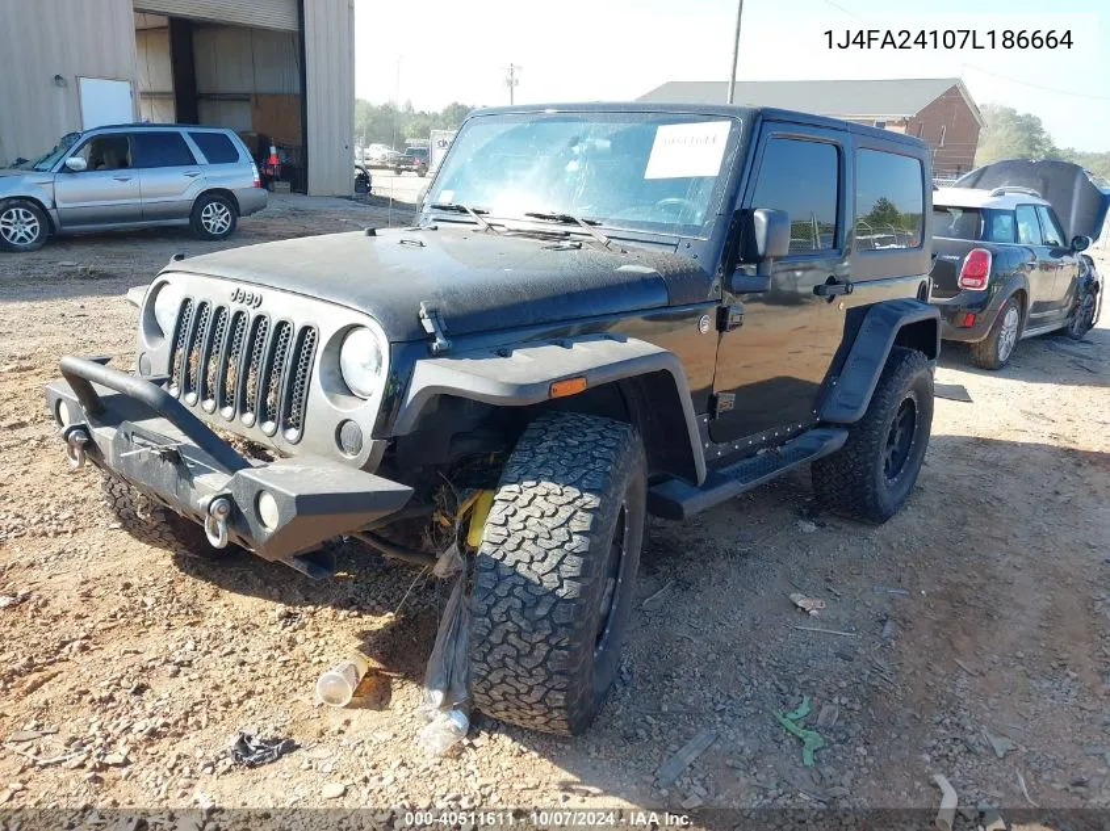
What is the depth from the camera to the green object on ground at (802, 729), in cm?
297.7
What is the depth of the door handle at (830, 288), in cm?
415.8
